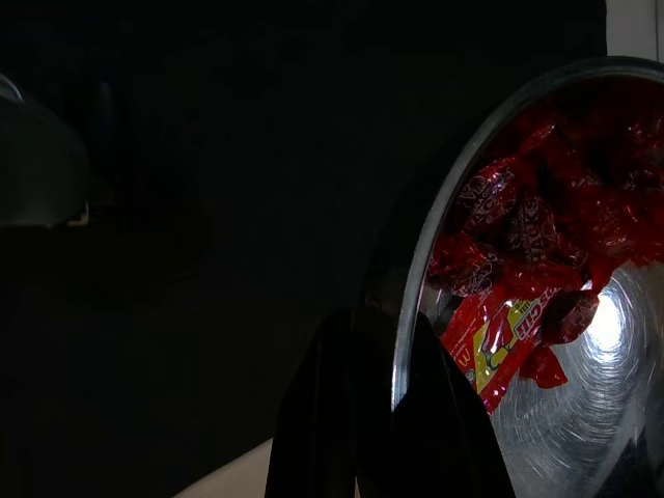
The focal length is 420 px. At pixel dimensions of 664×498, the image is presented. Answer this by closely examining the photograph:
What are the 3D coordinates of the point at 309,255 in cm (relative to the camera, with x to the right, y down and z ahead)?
(-3.4, 1.7, 62.5)

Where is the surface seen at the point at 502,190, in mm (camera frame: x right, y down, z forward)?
(54, -17, 132)

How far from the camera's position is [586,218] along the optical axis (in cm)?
15.1

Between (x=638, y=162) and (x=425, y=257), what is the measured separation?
0.14m

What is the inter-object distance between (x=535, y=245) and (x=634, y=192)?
7.2 cm

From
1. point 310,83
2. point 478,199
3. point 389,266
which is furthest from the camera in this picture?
point 310,83

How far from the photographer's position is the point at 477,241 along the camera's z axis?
0.444ft

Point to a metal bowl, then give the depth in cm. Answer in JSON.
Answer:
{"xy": [560, 415], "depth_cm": 16.8}

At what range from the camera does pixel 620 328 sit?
0.17 meters

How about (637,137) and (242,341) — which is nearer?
(637,137)

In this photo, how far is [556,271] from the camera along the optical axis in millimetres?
149

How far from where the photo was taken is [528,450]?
0.16 meters

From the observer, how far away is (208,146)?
0.56m

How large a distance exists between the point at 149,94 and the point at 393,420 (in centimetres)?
55.2

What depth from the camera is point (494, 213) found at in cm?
13.5

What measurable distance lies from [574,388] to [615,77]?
0.397ft

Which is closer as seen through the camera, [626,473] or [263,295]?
[626,473]

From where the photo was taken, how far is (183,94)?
53.4 cm
